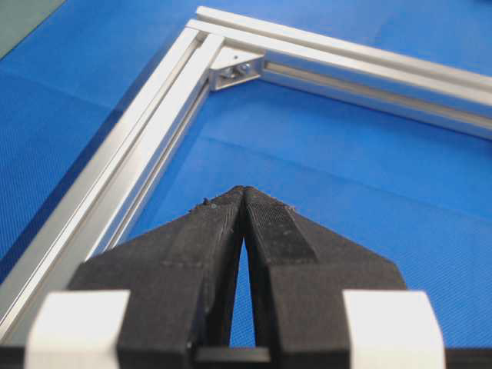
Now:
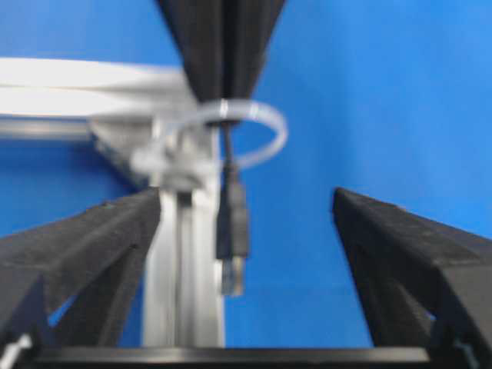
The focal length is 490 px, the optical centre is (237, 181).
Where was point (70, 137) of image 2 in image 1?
[484, 129]
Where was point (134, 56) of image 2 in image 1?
out of view
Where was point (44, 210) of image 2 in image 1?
[467, 171]
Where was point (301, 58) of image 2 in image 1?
out of view
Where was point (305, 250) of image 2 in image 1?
out of view
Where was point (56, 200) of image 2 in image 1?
[474, 167]
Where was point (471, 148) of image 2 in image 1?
out of view
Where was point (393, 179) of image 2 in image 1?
out of view
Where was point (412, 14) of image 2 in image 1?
out of view
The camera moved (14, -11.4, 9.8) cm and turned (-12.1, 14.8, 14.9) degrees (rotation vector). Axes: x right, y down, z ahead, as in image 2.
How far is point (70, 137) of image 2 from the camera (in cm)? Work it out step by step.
Match in image 1: (484, 129)
Lens distortion: small
Without the rotation = (484, 129) rotated by (12.1, -14.8, -14.9) degrees = (317, -15)
Disparity in x = 317 - 70 = 247 px
Pixels from centre = 317 - 237 = 80 px
Depth = (focal length × move right - pixels from centre × move ahead) / disparity = (490 × 14 - 80 × 9.8) / 247 = (6860 - 784) / 247 = 6076 / 247 = 24.6 cm
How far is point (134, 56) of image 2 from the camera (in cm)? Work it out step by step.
Match in image 1: out of view, so can't triangulate
Depth by eye ≈ 28.3 cm
